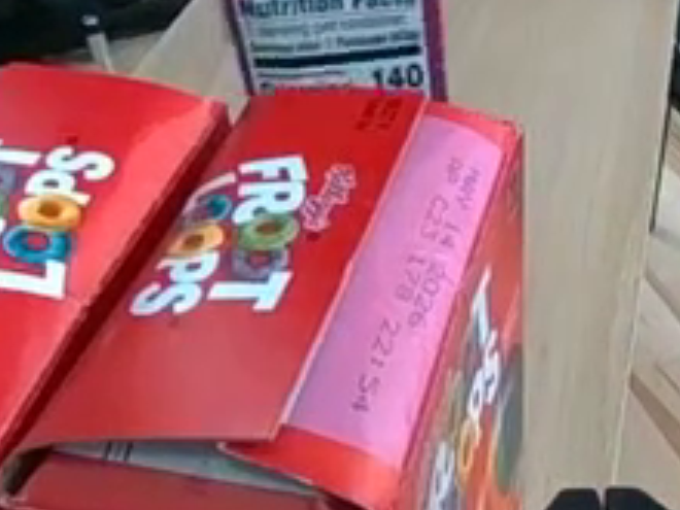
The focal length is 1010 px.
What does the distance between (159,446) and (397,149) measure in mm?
49

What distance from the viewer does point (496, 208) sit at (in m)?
0.13

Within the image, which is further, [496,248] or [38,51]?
[38,51]

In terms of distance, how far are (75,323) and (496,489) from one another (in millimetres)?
65

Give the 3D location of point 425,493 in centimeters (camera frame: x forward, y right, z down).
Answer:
(10.3, 0.9, 2.5)

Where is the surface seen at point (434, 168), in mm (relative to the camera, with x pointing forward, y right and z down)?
(127, 12, -11)

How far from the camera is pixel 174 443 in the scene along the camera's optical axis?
0.324 ft

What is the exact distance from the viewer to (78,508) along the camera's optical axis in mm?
100

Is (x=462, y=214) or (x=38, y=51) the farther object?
(x=38, y=51)

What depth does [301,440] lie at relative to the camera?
0.10 m

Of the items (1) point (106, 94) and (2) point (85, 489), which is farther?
(1) point (106, 94)

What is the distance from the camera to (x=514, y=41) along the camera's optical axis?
1.307 feet

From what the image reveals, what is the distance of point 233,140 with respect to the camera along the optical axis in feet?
0.45

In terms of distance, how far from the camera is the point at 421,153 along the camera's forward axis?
0.13m

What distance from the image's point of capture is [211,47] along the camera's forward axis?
41.1 centimetres

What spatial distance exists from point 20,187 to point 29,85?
24 mm
